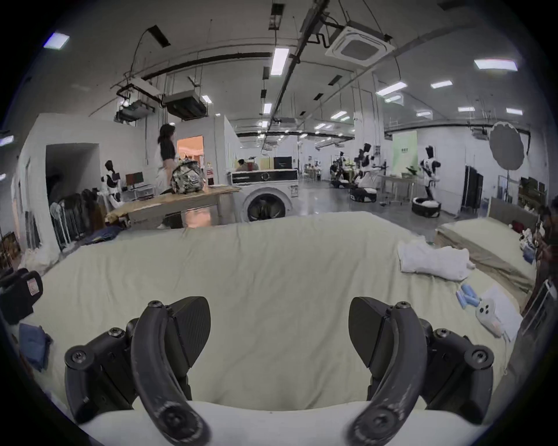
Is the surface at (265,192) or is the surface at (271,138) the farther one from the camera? surface at (271,138)
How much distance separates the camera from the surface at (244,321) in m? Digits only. 0.31
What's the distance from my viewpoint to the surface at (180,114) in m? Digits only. 4.25
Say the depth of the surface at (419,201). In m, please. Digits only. 2.86
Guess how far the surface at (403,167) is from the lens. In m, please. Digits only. 3.79
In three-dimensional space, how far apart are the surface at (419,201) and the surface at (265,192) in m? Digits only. 3.62
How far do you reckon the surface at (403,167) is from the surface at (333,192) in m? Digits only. 2.64
